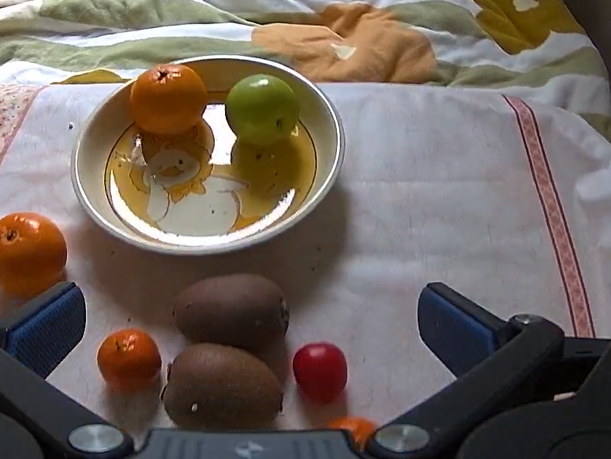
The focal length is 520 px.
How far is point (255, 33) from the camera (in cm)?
80.6
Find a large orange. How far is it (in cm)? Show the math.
Pixel: (168, 94)
Edges: (129, 99), (207, 99)
Size in pixels = 207 - 129 = 78 px
True size ~ 6.1 cm
Depth = focal length * true size / size in pixels = 520 * 6.1 / 78 = 40.7 cm
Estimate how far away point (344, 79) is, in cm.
73.0
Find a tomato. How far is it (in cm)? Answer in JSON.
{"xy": [319, 363], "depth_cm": 26.9}
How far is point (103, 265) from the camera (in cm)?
35.0
